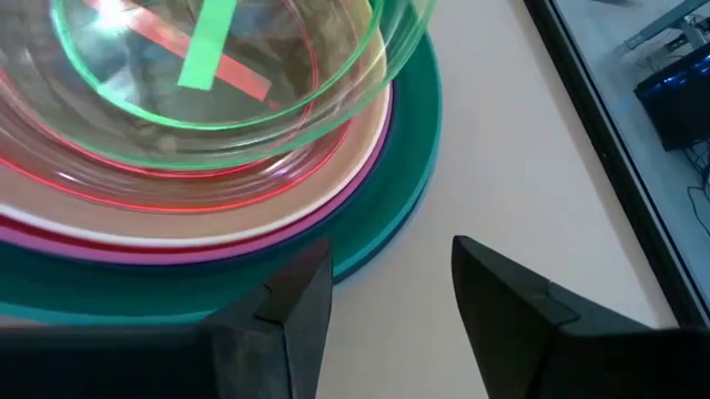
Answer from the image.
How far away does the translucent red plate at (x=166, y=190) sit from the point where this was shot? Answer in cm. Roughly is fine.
13 cm

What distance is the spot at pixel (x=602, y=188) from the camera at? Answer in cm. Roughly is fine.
30 cm

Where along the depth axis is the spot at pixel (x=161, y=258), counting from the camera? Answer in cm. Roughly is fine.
11 cm

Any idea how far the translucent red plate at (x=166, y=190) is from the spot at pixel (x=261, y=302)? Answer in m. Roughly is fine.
0.08 m

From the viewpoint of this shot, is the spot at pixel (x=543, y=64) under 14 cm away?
no

